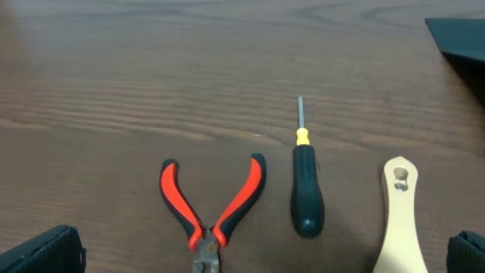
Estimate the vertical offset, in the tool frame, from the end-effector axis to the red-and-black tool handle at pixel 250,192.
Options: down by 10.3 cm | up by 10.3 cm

down by 10.3 cm

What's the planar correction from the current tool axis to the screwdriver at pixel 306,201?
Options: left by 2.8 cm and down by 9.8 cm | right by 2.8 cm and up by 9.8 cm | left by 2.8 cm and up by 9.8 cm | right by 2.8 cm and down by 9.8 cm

right by 2.8 cm and down by 9.8 cm

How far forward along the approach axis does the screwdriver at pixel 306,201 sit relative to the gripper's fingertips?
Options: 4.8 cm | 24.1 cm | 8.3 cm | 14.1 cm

14.1 cm

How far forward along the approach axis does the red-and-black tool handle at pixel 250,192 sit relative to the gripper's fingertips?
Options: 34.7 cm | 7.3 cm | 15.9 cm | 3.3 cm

15.9 cm

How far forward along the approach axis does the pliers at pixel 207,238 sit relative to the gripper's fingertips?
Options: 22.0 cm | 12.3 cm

12.3 cm

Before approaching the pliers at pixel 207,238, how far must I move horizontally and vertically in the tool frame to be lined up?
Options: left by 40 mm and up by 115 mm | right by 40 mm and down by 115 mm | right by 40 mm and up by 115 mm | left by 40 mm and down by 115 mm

left by 40 mm and down by 115 mm

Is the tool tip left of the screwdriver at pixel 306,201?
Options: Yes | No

Yes

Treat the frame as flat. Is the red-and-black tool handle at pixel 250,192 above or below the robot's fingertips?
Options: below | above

above

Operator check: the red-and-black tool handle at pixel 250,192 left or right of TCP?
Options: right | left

left

